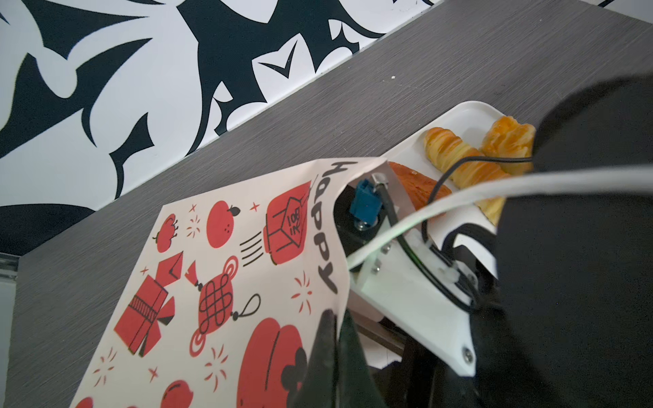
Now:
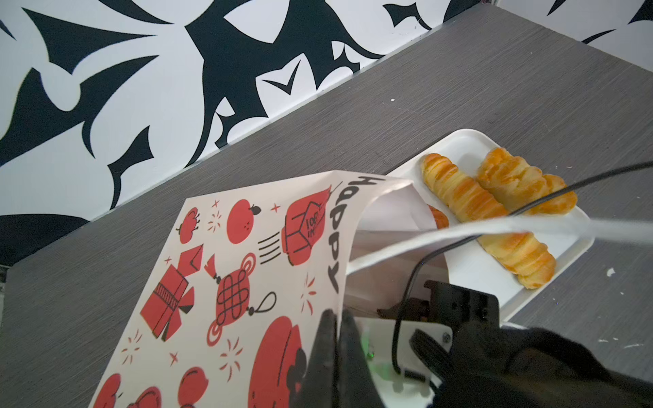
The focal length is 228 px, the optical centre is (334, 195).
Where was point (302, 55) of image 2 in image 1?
[298, 35]
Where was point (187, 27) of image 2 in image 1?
[179, 7]
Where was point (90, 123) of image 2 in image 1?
[89, 110]
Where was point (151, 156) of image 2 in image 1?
[151, 144]
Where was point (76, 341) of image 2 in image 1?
[83, 324]
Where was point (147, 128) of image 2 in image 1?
[145, 114]
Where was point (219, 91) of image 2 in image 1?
[216, 76]
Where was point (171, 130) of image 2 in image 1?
[169, 117]
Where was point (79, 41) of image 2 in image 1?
[72, 24]
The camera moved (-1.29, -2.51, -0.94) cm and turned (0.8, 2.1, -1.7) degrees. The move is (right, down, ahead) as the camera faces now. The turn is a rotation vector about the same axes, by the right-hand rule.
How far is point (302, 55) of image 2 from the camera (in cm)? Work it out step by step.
Same point in image 1: (298, 35)
Lens distortion: small, but non-square pixels can throw off triangulation
Depth ~ 44.4 cm
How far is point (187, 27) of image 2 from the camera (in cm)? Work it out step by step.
Same point in image 1: (179, 7)
Lens distortion: small, but non-square pixels can throw off triangulation
Depth ~ 32.6 cm
